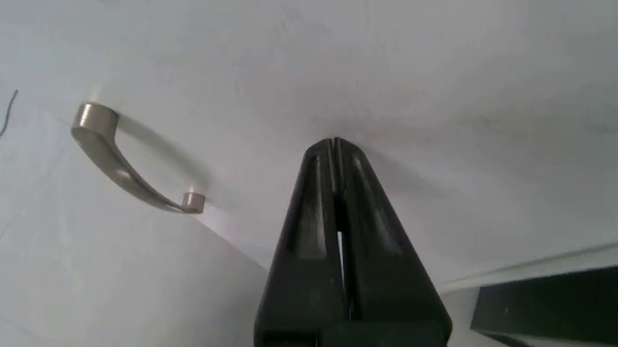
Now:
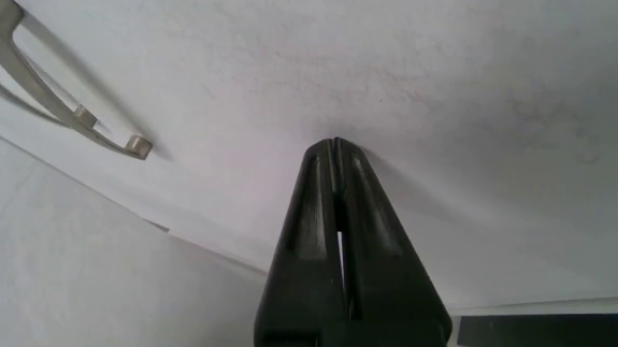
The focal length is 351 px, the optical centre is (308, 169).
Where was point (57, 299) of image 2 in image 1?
[97, 255]
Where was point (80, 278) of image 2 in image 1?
[118, 238]
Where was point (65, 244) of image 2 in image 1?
[105, 205]
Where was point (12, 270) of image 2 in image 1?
[58, 225]
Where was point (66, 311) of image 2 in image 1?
[104, 266]
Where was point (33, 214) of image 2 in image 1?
[78, 176]
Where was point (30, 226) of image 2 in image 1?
[75, 186]
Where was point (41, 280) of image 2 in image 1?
[83, 237]
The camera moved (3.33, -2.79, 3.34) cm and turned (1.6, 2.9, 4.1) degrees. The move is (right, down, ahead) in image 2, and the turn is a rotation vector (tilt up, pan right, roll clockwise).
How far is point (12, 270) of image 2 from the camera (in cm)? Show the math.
In image 1: (58, 225)
Lens distortion: small
Without the rotation = (58, 225) rotated by (-1.6, -2.9, -4.1) degrees = (34, 257)
Parallax in x = 34 - 12 = 22 px
Pixels from centre = 34 - 308 = -274 px
Depth = (focal length × move right - pixels from centre × move ahead) / parallax = (351 × 3.33 - (-274) × 3.34) / 22 = (1168.83 - (-915.16)) / 22 = 2083.99 / 22 = 94.7 cm
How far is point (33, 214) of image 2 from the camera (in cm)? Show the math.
In image 1: (78, 176)
Lens distortion: small
Without the rotation = (78, 176) rotated by (-1.6, -2.9, -4.1) degrees = (53, 204)
Parallax in x = 53 - 33 = 20 px
Pixels from centre = 53 - 308 = -255 px
Depth = (focal length × move right - pixels from centre × move ahead) / parallax = (351 × 3.33 - (-255) × 3.34) / 20 = (1168.83 - (-851.7)) / 20 = 2020.53 / 20 = 101.0 cm
